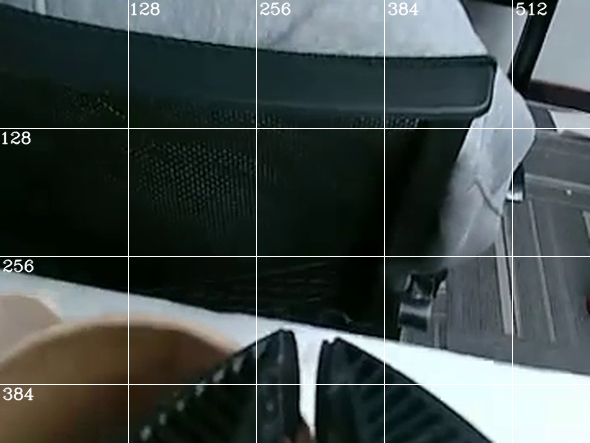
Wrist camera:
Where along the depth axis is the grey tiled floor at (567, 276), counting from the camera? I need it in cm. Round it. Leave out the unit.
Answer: 138
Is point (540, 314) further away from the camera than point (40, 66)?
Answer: yes
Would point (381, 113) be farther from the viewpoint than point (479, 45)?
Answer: no
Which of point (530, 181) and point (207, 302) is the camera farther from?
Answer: point (530, 181)
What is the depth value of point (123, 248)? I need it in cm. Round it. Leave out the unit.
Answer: 55
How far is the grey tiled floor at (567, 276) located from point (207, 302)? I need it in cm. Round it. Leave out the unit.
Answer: 98
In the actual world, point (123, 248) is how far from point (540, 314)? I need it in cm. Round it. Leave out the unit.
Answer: 95
